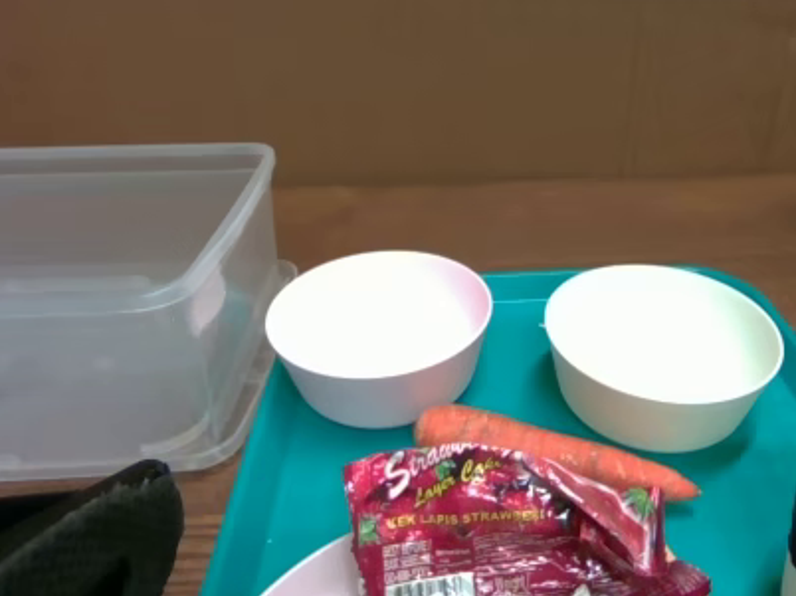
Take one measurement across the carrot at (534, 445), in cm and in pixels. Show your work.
Real size ≈ 12.4 cm
Endpoints: (419, 420), (688, 480)
Size in the image = √((688 − 419)² + (480 − 420)²) = 276 px
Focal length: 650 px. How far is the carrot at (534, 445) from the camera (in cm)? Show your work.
Depth = focal length × real size ÷ size in the image = 650 × 12.4 ÷ 276 = 29.2 cm
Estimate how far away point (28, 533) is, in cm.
6.8
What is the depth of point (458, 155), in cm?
60.6
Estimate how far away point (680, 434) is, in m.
0.295
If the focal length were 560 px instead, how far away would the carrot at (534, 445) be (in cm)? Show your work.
Depth = focal length × real size ÷ size in the image = 560 × 12.4 ÷ 276 = 25.2 cm
